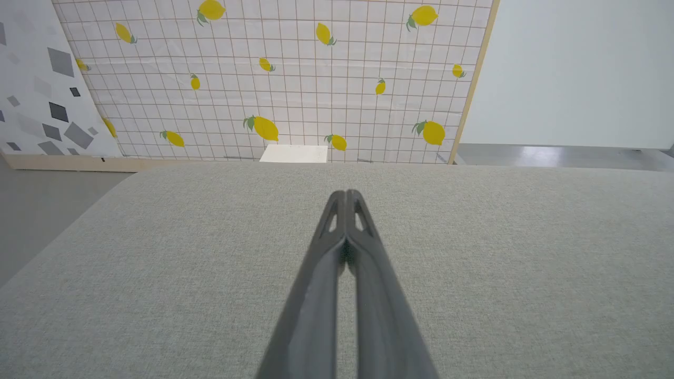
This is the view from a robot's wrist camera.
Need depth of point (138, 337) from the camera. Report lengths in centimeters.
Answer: about 19.4 cm
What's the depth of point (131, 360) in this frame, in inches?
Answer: about 7.1 in
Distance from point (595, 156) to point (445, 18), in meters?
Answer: about 1.084 m
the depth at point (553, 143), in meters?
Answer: about 1.126 m
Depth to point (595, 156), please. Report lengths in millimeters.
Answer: about 1162 mm
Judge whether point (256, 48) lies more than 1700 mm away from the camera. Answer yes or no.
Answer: no
